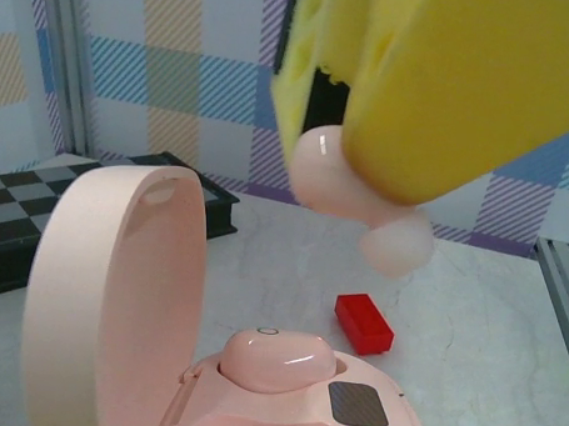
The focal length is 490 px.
Query: Were the earbud at (266, 361) swapped with the lid at (105, 270), would the earbud at (266, 361) move toward the left side of the frame?
Result: yes
Query: A robot computes the horizontal offset from the lid at (105, 270) to the earbud at (266, 361) in image pixels, with x increasing rightward. Is that offset negative or positive?
Result: positive
Query: Treating the image as a 2D array with row 0 at the bottom, is the lid at (105, 270) in a higher-numbered row than the earbud at (266, 361)?
Result: yes
